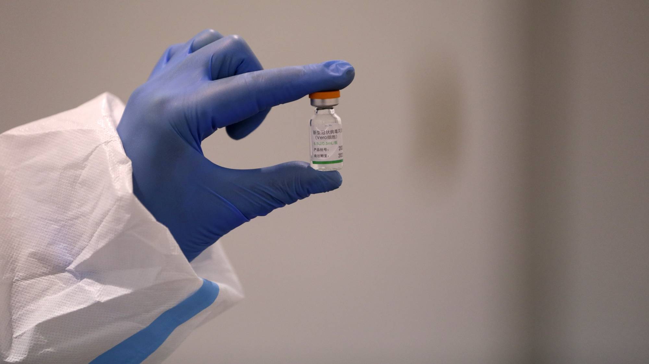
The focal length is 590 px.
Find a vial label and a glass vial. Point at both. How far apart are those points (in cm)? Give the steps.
Vial label: pixel (326, 145), depth ≈ 27.5 cm
Glass vial: pixel (325, 132), depth ≈ 27.2 cm
Difference in the image plane ≈ 0.6 cm
Depth difference = 27.5 − 27.2 = 0.3 cm
Distance = √(difference in the image plane² + depth difference²) = √(0.6² + 0.3²) = 0.7 cm
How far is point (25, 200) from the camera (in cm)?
25.9
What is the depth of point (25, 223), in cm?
25.5
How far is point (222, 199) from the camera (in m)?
0.289
